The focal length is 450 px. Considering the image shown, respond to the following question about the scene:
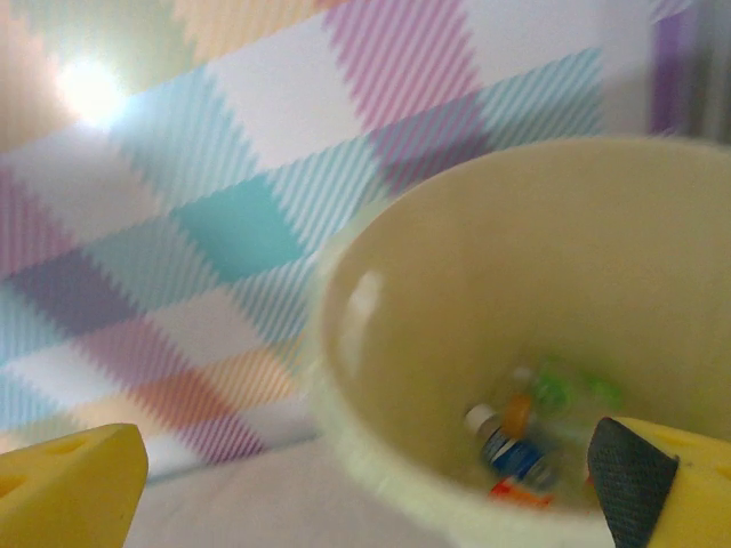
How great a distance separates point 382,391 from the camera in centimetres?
32.2

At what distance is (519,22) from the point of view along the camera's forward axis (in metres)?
0.303

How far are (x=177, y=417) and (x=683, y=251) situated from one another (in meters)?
0.523

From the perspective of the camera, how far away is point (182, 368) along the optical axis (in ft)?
1.581

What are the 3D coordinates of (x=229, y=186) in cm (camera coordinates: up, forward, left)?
(7.1, 35.9, 10.5)

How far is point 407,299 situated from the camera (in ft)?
1.128

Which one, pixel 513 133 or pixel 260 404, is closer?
pixel 513 133

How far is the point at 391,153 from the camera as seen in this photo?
1.159ft

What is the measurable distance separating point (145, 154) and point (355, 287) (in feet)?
0.619

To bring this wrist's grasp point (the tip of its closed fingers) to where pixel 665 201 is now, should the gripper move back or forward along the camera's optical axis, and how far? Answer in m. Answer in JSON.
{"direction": "forward", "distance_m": 0.171}

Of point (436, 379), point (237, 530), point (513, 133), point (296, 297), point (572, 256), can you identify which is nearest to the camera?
point (572, 256)

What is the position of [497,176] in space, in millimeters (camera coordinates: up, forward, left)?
(70, 316, -97)

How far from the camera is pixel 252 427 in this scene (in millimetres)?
556

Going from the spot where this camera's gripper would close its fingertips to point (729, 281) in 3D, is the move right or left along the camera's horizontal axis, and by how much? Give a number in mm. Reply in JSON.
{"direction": "right", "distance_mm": 199}

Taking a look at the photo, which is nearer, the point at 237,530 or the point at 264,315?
the point at 264,315

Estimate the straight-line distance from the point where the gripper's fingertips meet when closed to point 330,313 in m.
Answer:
0.195

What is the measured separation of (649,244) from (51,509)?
32.1 centimetres

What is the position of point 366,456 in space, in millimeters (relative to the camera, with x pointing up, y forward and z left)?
(-87, 215, -3)

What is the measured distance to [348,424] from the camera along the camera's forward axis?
8.93 inches

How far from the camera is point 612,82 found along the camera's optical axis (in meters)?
0.334

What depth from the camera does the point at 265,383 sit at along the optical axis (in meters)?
0.507

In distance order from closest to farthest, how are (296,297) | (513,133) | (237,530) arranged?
(513,133) → (296,297) → (237,530)

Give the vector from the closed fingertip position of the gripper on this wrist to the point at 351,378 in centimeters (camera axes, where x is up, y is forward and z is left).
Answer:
(-3.0, 19.1, 0.7)

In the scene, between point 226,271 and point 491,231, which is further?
point 226,271

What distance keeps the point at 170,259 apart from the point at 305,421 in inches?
10.67

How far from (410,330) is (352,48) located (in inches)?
8.20

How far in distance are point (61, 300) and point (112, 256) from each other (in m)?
0.078
